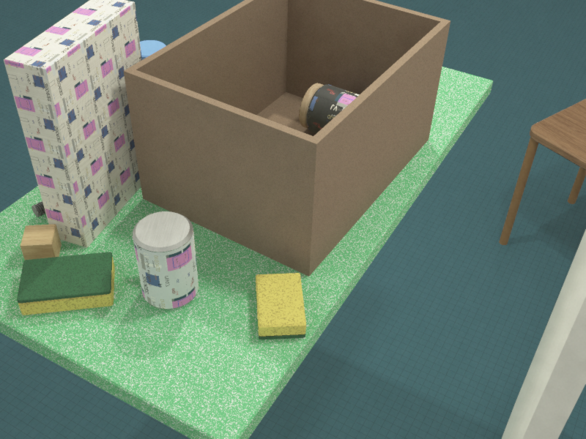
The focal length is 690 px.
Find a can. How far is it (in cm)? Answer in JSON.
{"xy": [166, 259], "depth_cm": 83.5}
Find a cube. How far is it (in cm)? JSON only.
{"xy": [40, 241], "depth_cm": 92.8}
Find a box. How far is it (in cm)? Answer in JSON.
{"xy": [80, 115], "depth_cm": 88.2}
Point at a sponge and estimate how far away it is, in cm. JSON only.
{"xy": [280, 306], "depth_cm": 87.0}
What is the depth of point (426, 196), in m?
2.54
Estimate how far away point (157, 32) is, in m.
3.48
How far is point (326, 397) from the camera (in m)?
1.88
